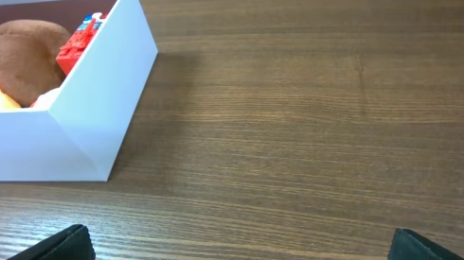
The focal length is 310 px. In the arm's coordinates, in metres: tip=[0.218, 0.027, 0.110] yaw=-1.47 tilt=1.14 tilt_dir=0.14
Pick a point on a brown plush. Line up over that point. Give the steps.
Brown plush: pixel (21, 45)
Spot straight below the gripper: below the image
Error right in the image ≈ -0.209 m
Error up in the image ≈ 0.206 m
Image right, in the arm's axes = (cos(yaw), sin(yaw)) = (cos(-1.47), sin(-1.47)) = (0.101, -0.995)
Image up, in the arm's axes = (-sin(yaw), cos(yaw)) = (0.995, 0.101)
Move = error right × image right + error up × image up = -0.209 × (0.101, -0.995) + 0.206 × (0.995, 0.101) = (0.184, 0.229) m
Target = tip + move = (0.218, 0.027) + (0.184, 0.229) = (0.402, 0.256) m
Distance to move = √(0.184² + 0.229²) = 0.294 m
Lined up before moving (within 0.02 m)? 0.294 ≥ 0.02, so no
